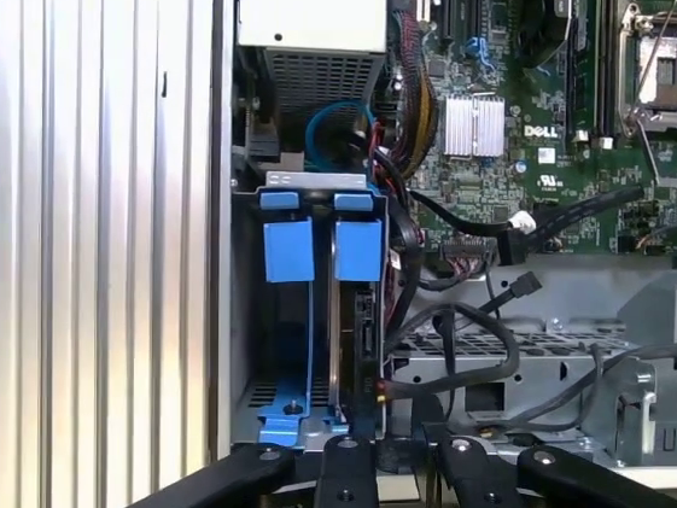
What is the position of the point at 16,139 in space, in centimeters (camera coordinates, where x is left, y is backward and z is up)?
(23.0, -34.9, 8.2)

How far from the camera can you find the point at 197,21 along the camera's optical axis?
36.1cm

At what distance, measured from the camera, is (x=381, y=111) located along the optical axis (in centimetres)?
34.1

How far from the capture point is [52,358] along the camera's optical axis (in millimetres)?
351

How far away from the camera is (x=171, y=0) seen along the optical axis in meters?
0.359

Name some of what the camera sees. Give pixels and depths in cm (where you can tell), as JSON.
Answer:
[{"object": "disk", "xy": [357, 334], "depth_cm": 21.8}, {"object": "perforated cage", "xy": [550, 345]}, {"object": "small plug", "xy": [527, 285], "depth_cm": 32.4}]

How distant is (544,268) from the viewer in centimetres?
36.9

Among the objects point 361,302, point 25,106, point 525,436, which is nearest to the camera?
point 361,302

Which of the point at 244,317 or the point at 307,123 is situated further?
the point at 307,123

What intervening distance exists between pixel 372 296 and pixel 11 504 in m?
0.327

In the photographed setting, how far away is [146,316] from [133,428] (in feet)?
0.278

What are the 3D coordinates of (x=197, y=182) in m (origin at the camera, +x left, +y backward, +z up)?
(0.105, -0.359, 0.053)

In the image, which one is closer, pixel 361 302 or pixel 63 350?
pixel 361 302

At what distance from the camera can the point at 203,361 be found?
1.173 feet

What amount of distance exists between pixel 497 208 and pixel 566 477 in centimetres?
27.8

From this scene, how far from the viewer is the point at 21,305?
349 millimetres

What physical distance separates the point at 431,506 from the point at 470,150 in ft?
0.923

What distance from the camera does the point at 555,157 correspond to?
1.169 feet
